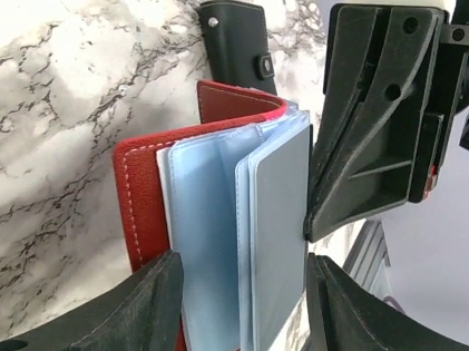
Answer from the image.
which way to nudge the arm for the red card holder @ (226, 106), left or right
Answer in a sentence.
In the photo, the red card holder @ (226, 106) is found to the left of the gripper.
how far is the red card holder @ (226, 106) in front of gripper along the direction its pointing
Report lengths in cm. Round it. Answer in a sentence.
Along the gripper's pointing direction, the red card holder @ (226, 106) lies ahead of the fingertips by 10 cm.
